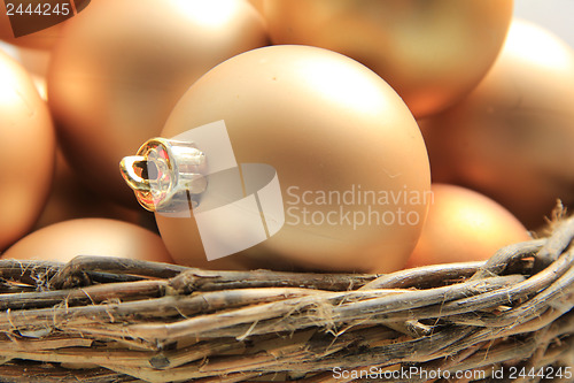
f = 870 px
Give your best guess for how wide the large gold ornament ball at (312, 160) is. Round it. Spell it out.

Six centimetres

